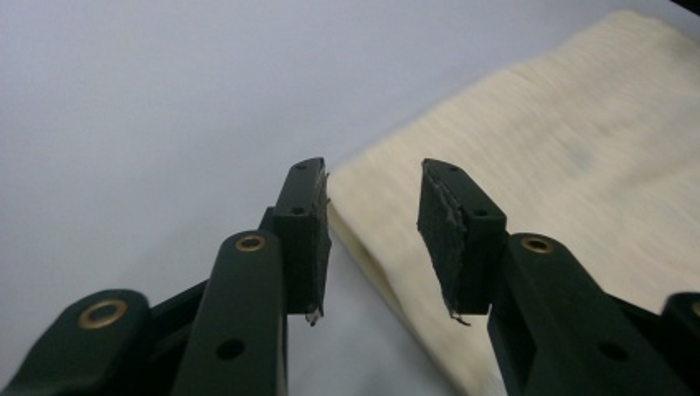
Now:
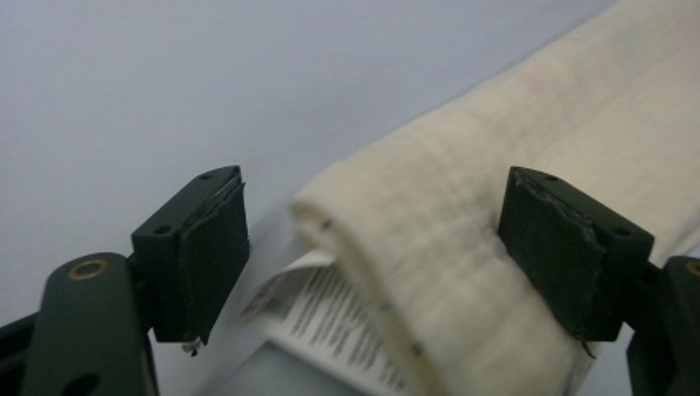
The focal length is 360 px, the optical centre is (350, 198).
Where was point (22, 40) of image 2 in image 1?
[58, 77]
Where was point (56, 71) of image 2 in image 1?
[93, 109]
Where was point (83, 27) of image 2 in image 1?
[114, 69]
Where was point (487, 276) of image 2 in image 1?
hidden
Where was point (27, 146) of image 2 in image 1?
[73, 175]
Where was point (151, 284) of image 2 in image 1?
on the gripper
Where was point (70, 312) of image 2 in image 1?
on the gripper
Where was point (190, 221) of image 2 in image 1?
on the gripper
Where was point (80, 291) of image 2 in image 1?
on the gripper
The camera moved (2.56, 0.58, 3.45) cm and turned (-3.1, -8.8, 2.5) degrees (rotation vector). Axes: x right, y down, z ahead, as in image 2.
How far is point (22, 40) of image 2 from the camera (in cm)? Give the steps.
Match in image 1: (58, 77)
Lens distortion: small
With the camera's turn undone = (58, 77) rotated by (3.1, 8.8, -2.5) degrees = (131, 79)
Disparity in x = 131 - 22 = 109 px
Pixels from centre = 131 - 350 = -219 px
Depth = (focal length * move right - pixels from centre * move ahead) / disparity = (360 * 2.56 - (-219) * 3.45) / 109 = (921.6 - (-755.55)) / 109 = 1677.15 / 109 = 15.4 cm
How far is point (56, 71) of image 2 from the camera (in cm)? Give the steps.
Match in image 1: (93, 109)
Lens distortion: small
With the camera's turn undone = (93, 109) rotated by (3.1, 8.8, -2.5) degrees = (162, 106)
Disparity in x = 162 - 56 = 106 px
Pixels from centre = 162 - 350 = -188 px
Depth = (focal length * move right - pixels from centre * move ahead) / disparity = (360 * 2.56 - (-188) * 3.45) / 106 = (921.6 - (-648.6)) / 106 = 1570.2 / 106 = 14.8 cm
